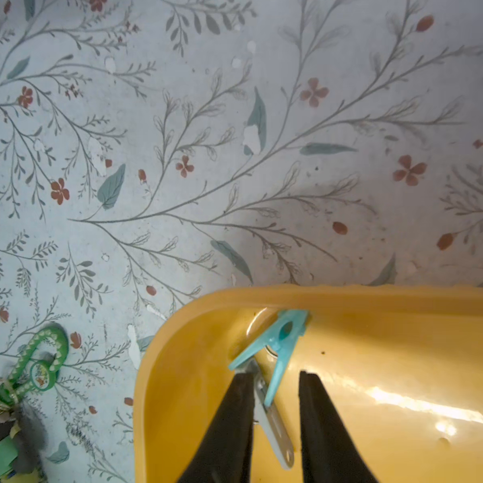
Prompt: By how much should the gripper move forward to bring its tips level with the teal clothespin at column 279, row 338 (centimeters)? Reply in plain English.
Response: The gripper's remaining advance to be level with the teal clothespin at column 279, row 338 is 4.2 cm.

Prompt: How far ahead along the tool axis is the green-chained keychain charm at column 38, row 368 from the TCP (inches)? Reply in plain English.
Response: To be level with the green-chained keychain charm at column 38, row 368, the gripper must still advance 3.1 in.

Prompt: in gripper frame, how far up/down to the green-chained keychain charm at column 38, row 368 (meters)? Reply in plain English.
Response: For the arm to point straight at the green-chained keychain charm at column 38, row 368, its up/down shift in the gripper's frame is 0.088 m down.

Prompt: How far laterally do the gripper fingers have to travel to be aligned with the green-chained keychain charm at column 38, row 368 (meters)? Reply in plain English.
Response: The lateral offset of the green-chained keychain charm at column 38, row 368 from the gripper fingertips is 0.182 m left.

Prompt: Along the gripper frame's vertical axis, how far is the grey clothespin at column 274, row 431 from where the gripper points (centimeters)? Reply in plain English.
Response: The gripper's vertical error to the grey clothespin at column 274, row 431, expressed in its own frame, is 6.4 cm down.

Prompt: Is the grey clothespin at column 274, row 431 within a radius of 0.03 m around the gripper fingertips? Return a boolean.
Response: False

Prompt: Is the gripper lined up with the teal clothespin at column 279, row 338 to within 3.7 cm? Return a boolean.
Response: True

